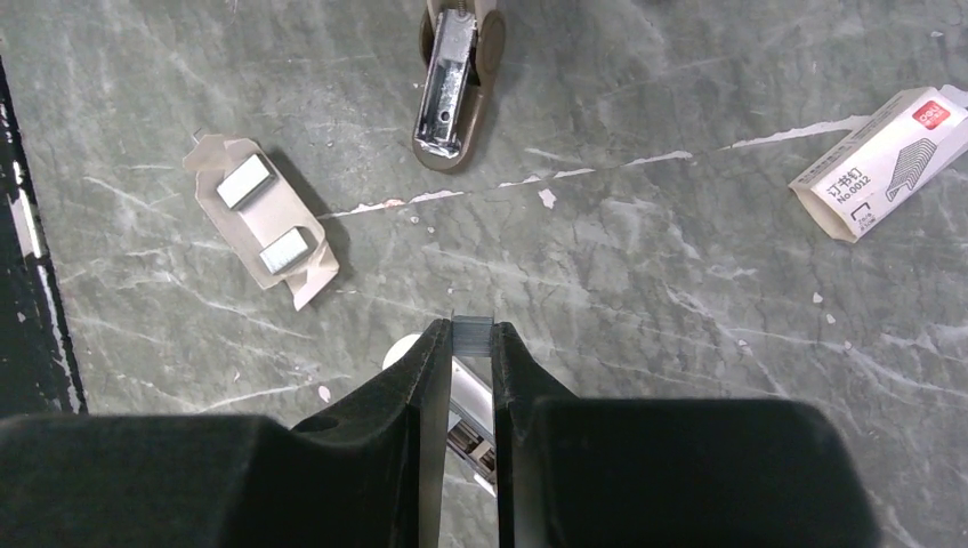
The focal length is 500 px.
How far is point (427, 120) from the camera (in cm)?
20.9
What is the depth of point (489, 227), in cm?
22.3
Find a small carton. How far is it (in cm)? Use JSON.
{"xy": [892, 153], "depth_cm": 18.0}
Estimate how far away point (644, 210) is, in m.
0.21
